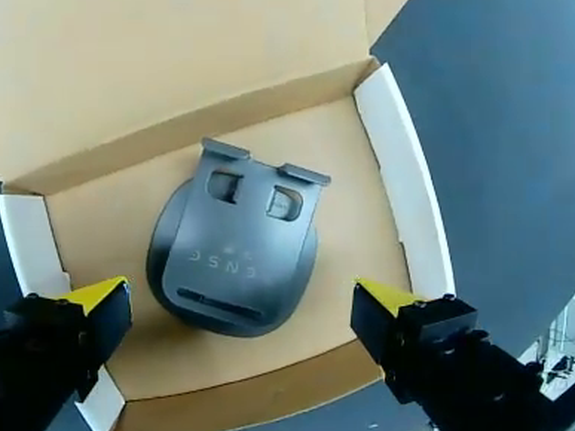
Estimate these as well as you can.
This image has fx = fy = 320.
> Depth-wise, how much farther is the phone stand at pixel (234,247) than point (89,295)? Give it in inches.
Roughly 2.2 in.
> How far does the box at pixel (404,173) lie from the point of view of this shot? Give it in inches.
Roughly 5.5 in.
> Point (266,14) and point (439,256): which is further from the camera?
Point (439,256).
